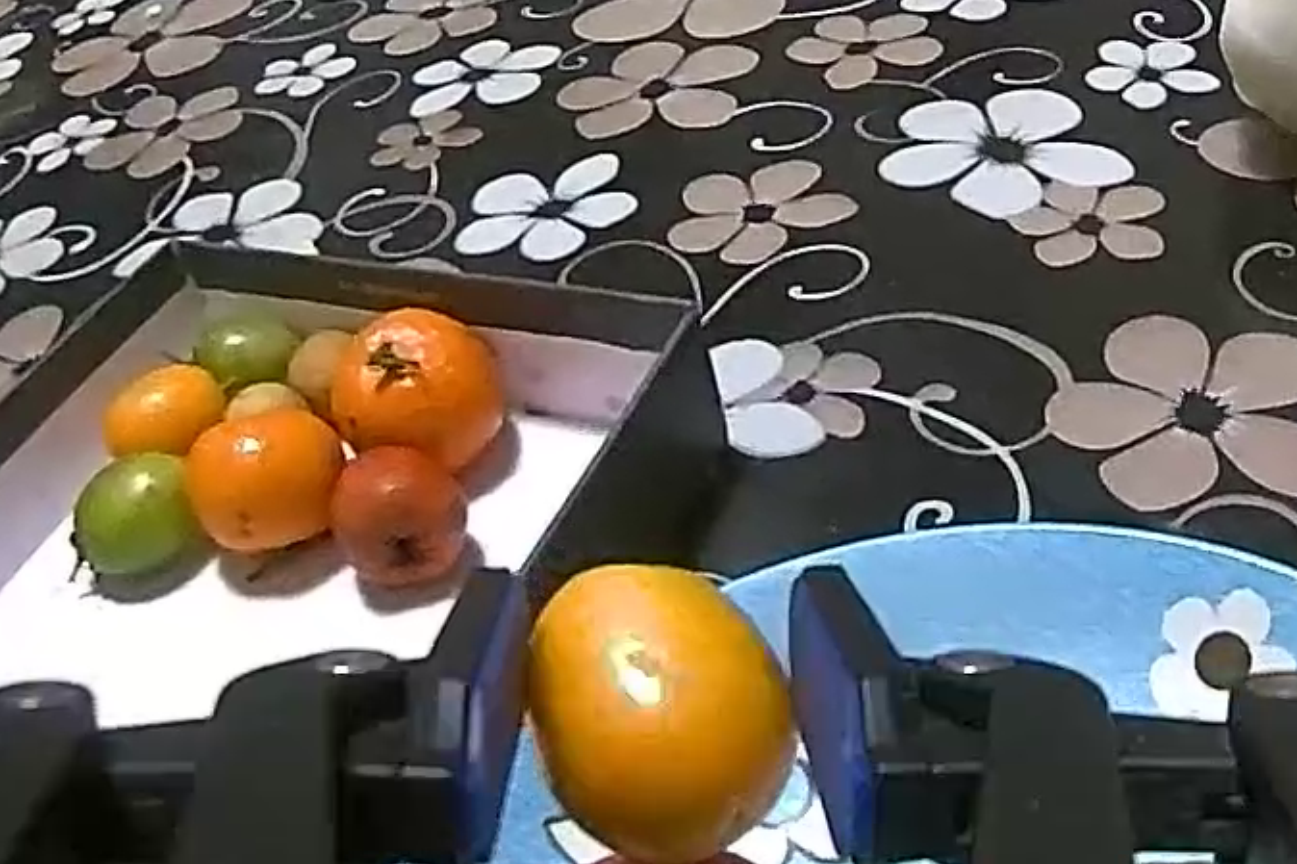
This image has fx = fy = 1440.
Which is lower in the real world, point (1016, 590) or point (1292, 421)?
Point (1292, 421).
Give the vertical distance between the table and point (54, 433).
0.023 metres.
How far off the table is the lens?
0.234 metres.
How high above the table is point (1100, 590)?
0.028 metres.
